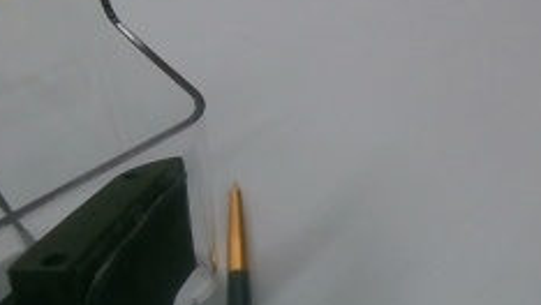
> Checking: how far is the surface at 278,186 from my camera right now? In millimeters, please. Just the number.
207
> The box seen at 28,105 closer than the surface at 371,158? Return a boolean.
True
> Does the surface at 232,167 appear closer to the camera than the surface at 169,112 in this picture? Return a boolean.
False
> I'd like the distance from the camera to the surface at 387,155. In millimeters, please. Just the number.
218
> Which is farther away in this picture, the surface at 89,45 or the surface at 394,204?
surface at 394,204
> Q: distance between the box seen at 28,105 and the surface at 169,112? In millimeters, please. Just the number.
69
